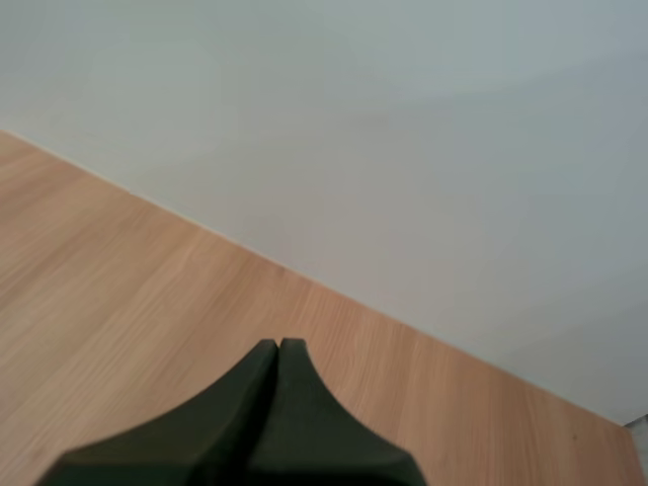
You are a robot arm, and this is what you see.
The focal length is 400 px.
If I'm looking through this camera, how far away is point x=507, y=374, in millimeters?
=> About 533 mm.
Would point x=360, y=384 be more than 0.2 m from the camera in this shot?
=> Yes
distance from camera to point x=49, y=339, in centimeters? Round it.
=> Point x=49, y=339 sits about 40 cm away.
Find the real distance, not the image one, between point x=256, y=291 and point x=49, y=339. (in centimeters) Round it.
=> My estimate is 23 cm.
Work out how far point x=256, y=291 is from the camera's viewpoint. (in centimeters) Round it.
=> Approximately 51 cm.
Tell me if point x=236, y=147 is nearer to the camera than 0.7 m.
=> Yes
